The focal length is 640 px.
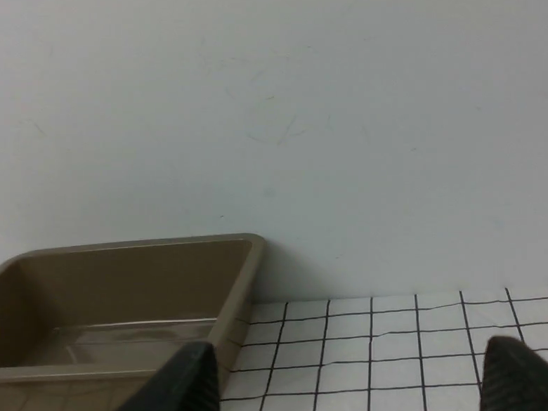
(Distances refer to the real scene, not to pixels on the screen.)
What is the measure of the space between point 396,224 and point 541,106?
7.06 inches

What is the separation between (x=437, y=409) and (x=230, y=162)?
1.022 ft

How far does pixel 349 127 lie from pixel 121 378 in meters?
0.303

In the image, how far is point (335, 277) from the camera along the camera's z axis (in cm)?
68.8

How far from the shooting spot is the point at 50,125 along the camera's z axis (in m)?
0.682

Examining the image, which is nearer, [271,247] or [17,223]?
[271,247]

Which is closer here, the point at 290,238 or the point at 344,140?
the point at 344,140

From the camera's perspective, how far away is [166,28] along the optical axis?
0.608 meters

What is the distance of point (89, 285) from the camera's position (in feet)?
2.419

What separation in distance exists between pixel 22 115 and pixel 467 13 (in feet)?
1.483

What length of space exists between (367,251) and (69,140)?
13.04 inches

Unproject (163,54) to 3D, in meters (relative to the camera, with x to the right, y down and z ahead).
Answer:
(-0.104, -0.143, 0.621)

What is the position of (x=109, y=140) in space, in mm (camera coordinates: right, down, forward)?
(-168, -67, 675)

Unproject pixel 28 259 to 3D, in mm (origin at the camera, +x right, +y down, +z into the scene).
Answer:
(-272, 61, 737)

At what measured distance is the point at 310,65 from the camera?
0.593 meters

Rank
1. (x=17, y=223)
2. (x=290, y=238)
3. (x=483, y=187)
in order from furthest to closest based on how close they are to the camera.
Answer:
(x=17, y=223) > (x=290, y=238) > (x=483, y=187)

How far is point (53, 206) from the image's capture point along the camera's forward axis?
728mm

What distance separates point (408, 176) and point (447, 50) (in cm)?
12.7

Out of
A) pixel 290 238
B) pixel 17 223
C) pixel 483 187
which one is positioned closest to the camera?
pixel 483 187

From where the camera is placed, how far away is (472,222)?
625 mm

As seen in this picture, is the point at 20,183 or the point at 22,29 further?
the point at 20,183

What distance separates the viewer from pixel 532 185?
0.595 metres

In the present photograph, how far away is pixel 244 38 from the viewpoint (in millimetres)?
596
